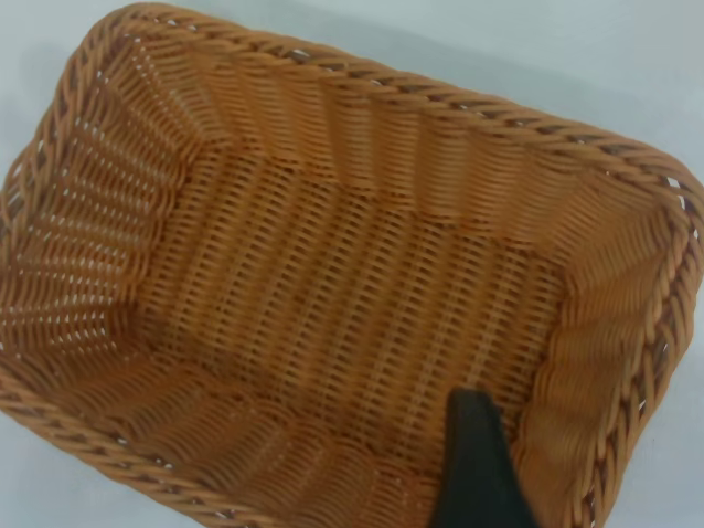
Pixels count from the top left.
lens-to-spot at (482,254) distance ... 34.9 centimetres
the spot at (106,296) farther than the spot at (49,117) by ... 5.7 centimetres
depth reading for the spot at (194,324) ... 37.1 centimetres
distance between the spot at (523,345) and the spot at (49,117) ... 25.1 centimetres
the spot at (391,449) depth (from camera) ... 34.0 centimetres
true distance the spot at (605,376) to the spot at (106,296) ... 25.8 centimetres
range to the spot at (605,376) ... 26.7 centimetres
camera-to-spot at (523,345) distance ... 33.6 centimetres
